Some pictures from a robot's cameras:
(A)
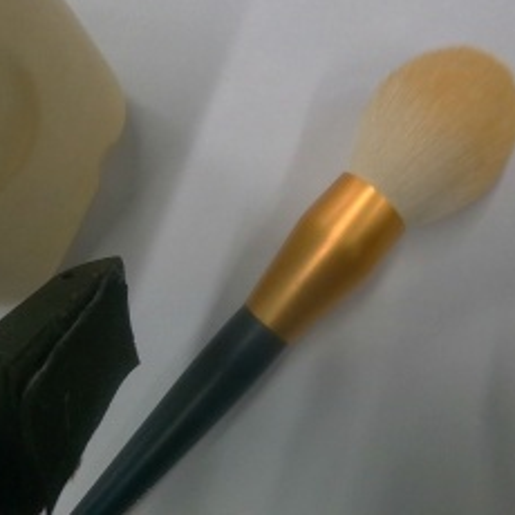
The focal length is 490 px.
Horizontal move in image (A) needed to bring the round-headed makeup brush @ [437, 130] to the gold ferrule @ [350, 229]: left.
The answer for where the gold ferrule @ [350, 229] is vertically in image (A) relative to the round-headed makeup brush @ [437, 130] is down.
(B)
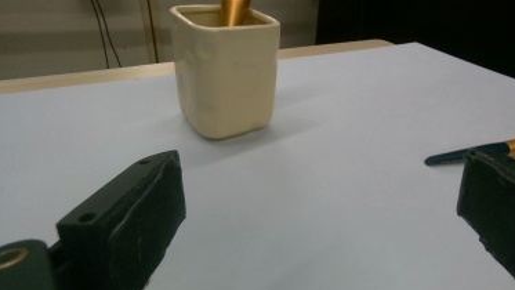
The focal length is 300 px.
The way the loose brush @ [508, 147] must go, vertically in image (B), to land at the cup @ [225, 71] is up.
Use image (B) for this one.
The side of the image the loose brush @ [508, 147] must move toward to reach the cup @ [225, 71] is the left.
